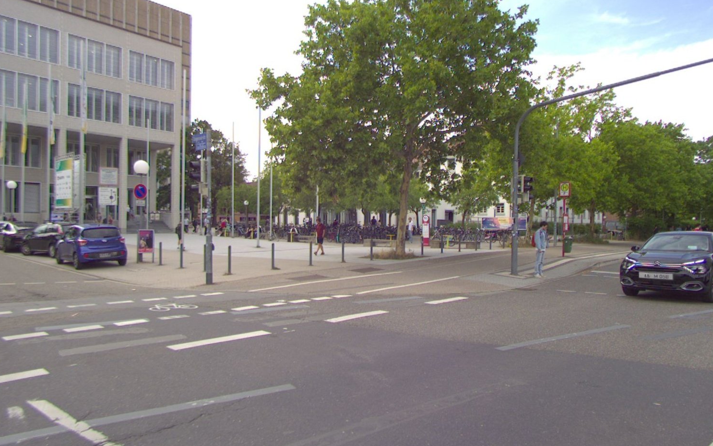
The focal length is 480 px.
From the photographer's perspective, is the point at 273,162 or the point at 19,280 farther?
the point at 273,162

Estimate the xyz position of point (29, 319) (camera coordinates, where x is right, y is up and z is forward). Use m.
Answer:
(-5.17, -1.46, 7.29)

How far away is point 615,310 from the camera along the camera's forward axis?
9042 mm

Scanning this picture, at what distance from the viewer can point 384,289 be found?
12.0 m

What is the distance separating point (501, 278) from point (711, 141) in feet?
233

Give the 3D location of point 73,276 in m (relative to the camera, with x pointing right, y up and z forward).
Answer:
(-8.56, -1.56, 14.01)

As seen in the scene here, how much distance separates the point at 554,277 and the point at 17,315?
47.4ft

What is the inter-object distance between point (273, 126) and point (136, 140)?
3643cm

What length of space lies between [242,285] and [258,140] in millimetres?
20244

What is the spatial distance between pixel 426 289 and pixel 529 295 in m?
2.46

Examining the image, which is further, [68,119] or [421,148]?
[68,119]

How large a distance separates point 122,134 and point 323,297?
137ft

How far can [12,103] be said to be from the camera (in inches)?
1506

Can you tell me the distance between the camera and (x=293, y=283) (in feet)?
40.9

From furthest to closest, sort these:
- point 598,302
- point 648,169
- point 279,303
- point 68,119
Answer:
1. point 68,119
2. point 648,169
3. point 598,302
4. point 279,303

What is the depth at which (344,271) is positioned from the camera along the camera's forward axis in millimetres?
15018

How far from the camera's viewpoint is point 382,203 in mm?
39787

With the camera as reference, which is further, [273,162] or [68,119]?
[68,119]

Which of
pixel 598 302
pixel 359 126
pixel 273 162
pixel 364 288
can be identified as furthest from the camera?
pixel 273 162

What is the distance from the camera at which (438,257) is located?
1931cm

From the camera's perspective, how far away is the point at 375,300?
33.5 feet

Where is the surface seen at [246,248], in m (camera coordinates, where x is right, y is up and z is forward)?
(-6.71, -1.52, 28.76)

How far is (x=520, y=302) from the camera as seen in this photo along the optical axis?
10.1 metres
